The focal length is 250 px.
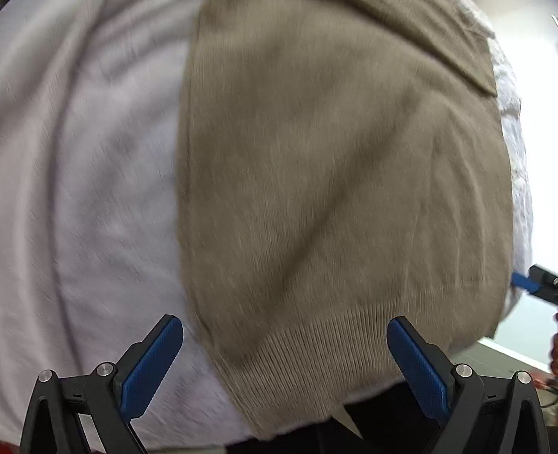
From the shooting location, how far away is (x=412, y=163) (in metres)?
0.174

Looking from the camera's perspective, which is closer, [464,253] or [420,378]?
[420,378]

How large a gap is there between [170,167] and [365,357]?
184 millimetres

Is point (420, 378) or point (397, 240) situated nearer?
point (420, 378)

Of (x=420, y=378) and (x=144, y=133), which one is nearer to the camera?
(x=420, y=378)

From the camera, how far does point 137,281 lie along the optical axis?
0.407 ft

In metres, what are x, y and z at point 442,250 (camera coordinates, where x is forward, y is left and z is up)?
(0.188, -0.148, -0.019)

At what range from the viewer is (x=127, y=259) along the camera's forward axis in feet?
0.400

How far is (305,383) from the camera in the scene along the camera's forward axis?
0.469 feet

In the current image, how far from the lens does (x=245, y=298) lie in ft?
0.450

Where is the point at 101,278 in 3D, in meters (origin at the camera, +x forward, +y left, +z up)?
(0.116, 0.105, -0.028)

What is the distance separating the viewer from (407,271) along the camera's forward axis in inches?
6.78

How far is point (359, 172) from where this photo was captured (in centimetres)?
16.1

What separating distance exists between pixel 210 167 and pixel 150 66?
0.293ft

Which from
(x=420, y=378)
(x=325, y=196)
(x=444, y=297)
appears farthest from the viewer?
(x=444, y=297)

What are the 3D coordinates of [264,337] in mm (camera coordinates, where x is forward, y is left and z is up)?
(140, 9, -67)

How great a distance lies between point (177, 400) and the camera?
12.4 centimetres

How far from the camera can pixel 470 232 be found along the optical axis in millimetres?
205

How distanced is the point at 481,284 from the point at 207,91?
322mm

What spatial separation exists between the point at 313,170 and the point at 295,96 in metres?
0.053

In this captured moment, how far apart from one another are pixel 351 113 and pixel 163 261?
156 millimetres

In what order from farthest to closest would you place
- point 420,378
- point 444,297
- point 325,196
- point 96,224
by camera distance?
point 444,297
point 325,196
point 96,224
point 420,378

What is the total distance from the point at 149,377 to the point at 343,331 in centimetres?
12.7
